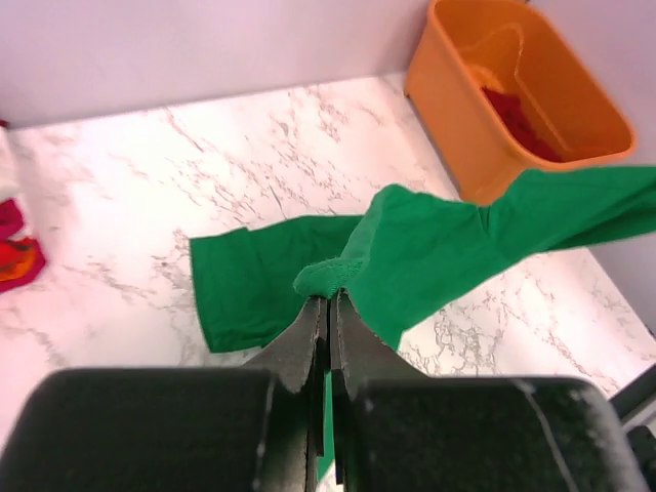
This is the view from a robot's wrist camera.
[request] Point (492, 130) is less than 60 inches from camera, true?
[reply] Yes
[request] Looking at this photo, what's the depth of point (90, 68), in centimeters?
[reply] About 53.5 centimeters
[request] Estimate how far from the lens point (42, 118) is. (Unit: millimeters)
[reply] About 567 millimeters
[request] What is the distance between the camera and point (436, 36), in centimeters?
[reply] About 65.4 centimeters
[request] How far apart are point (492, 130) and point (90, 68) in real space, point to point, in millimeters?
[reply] About 568 millimeters
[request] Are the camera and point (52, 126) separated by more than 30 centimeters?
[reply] Yes
